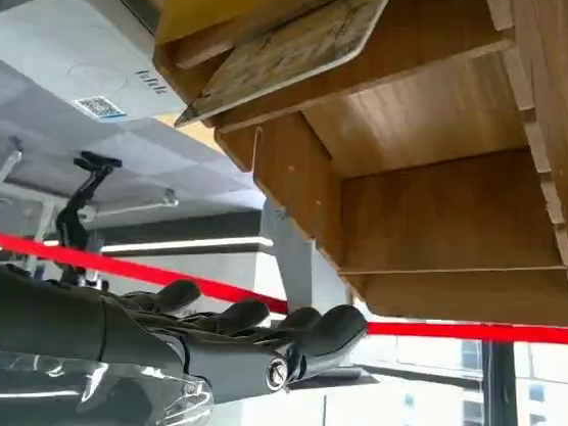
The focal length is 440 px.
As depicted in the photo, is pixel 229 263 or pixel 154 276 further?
pixel 229 263

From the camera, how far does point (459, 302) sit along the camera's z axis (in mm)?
216

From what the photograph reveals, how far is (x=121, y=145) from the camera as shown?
2472mm

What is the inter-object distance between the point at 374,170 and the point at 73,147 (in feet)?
8.76

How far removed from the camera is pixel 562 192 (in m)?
0.16

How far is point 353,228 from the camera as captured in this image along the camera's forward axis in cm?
23.0

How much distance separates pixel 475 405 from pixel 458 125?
12.756ft

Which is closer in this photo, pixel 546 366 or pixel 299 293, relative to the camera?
pixel 299 293

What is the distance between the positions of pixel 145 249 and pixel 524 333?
3.65 metres

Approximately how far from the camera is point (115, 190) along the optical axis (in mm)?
3381

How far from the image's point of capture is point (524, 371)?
3335 mm

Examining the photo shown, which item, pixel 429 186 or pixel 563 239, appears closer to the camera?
pixel 563 239

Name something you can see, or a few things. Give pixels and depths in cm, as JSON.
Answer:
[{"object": "thin tan card", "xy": [292, 47], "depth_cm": 10.4}]

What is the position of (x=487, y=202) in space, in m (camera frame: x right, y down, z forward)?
(0.086, -0.004, 0.195)

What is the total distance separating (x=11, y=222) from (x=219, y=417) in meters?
2.44

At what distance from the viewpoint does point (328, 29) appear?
10.0cm

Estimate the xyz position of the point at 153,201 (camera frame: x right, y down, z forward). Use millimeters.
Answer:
(-1024, -88, 3389)

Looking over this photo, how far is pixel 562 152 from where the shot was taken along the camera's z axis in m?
0.17
